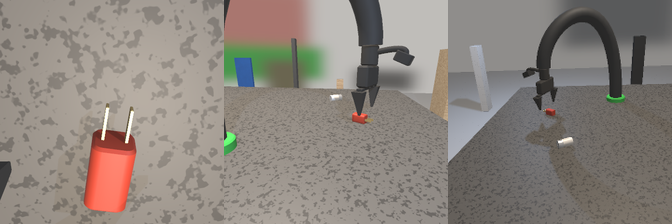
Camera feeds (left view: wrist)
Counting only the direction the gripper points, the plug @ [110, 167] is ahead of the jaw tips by 1.2 cm.
